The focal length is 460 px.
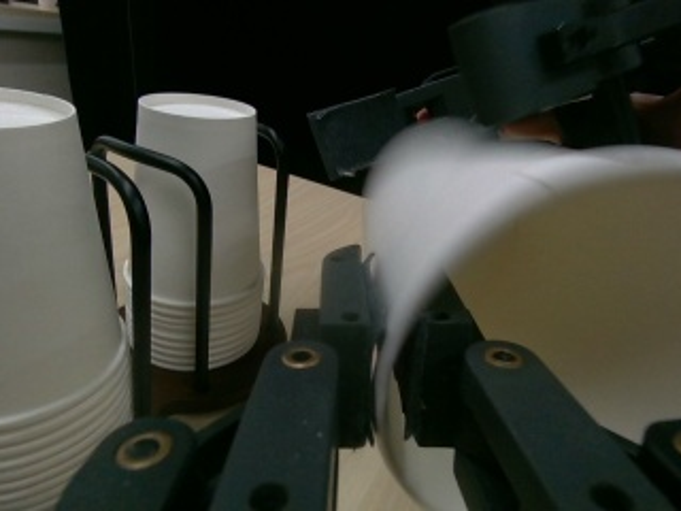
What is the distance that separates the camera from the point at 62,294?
0.462 feet

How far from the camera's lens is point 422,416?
0.08 metres

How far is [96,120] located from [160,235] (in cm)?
137.4

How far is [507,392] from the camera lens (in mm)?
62

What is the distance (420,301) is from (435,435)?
23 millimetres

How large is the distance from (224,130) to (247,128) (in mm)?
15

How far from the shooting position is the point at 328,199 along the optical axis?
552 millimetres

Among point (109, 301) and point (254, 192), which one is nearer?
point (109, 301)

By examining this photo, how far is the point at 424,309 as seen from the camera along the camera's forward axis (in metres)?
0.08

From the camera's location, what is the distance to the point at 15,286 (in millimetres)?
128

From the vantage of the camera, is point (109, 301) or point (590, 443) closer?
point (590, 443)

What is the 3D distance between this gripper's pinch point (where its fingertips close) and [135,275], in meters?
0.10

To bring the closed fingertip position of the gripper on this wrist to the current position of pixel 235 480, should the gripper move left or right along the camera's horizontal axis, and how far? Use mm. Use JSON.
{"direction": "left", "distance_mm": 19}

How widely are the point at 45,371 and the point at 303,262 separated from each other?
26.3cm

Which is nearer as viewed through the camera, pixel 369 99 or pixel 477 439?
pixel 477 439

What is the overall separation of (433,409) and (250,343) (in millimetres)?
196

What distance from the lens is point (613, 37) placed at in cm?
10.4

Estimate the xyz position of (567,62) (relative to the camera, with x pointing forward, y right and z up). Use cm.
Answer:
(9.4, 4.6, 3.9)

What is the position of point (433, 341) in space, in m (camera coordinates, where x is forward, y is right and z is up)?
(0.076, 0.015, -0.014)

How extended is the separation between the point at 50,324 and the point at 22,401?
1.01 inches

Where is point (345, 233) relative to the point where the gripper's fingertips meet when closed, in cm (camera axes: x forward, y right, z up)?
(35.8, -0.3, 2.9)

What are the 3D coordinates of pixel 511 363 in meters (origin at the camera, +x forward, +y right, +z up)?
(0.070, 0.026, -0.016)

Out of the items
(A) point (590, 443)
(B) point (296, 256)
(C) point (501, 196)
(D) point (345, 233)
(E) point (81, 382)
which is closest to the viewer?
(A) point (590, 443)

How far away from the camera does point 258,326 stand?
271 millimetres

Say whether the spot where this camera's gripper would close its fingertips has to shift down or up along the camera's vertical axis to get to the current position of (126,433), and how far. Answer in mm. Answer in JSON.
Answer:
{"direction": "down", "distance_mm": 16}

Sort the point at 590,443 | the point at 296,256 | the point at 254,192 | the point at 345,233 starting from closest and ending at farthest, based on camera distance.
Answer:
the point at 590,443
the point at 254,192
the point at 296,256
the point at 345,233

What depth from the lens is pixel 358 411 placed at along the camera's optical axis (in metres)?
0.08
